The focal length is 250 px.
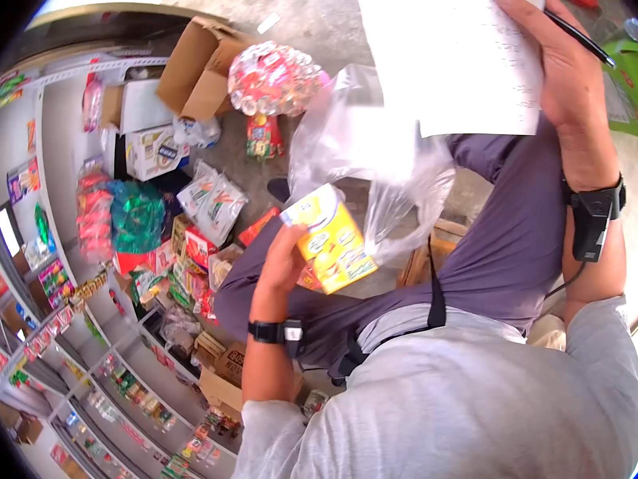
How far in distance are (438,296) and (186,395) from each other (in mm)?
2640

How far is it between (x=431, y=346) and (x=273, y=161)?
781 millimetres

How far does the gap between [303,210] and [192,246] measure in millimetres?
915

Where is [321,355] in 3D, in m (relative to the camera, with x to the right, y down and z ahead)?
(0.004, 0.244, 0.478)

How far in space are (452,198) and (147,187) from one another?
3.853ft

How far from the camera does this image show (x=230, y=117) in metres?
0.822

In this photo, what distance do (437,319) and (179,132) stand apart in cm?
101.7

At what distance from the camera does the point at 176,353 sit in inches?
75.83

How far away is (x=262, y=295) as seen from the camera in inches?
15.12

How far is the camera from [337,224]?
0.377 m

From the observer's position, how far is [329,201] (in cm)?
37.1

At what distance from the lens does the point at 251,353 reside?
36.6cm

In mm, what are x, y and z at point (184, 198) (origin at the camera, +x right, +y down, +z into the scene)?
(-635, -194, 1021)

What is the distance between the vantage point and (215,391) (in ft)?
4.445

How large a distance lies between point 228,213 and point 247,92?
582 mm

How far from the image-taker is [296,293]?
0.533 metres

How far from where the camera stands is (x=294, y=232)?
0.380 m

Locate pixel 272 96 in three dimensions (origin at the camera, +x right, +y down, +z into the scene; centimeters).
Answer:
(-10.3, -30.5, 45.8)
